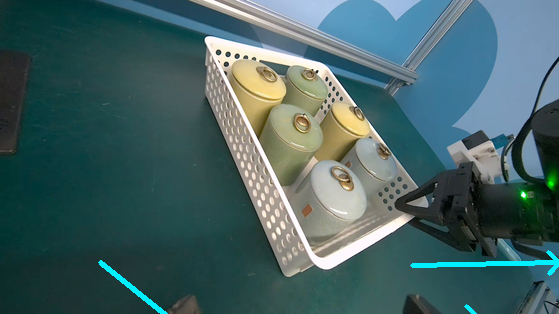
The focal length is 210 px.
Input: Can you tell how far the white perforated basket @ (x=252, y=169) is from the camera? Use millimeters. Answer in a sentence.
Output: I'd estimate 260 millimeters.
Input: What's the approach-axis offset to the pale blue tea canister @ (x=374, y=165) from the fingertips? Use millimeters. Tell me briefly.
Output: 214 millimeters ahead.
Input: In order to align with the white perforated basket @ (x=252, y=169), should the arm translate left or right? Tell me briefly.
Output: Left for the white perforated basket @ (x=252, y=169).
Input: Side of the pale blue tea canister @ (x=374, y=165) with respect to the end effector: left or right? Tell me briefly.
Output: Right, judging by the image.
